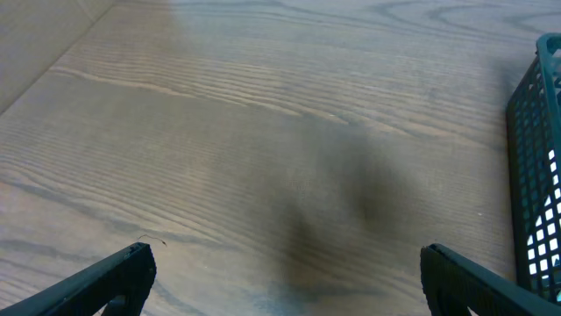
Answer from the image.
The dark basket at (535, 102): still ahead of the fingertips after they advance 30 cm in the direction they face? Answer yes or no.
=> no
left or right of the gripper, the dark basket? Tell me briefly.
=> Should be right.
